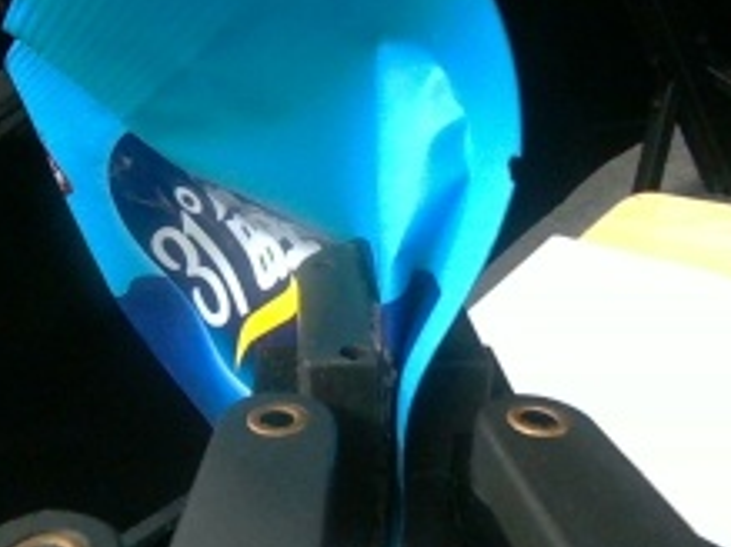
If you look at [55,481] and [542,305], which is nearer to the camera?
[542,305]

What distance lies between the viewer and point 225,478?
0.063m

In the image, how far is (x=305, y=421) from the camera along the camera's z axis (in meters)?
0.072

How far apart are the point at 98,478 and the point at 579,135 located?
125.2cm

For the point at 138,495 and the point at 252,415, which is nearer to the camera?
the point at 252,415

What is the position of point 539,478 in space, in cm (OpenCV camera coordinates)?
(1.5, 1.8, 6.5)

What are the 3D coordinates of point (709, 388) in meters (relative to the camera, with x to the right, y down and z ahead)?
(0.208, 0.070, 0.464)

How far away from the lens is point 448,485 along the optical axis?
8.1 centimetres

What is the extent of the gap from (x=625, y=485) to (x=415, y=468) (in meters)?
0.024

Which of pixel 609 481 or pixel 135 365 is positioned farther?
pixel 135 365

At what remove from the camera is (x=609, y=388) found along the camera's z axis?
50.5 cm

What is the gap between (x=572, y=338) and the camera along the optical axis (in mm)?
562

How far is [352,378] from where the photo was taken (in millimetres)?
81

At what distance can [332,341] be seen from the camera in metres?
0.085

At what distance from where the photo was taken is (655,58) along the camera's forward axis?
154.3 cm

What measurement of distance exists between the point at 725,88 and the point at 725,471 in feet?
4.290

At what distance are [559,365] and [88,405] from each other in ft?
2.984

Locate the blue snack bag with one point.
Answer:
(288, 175)
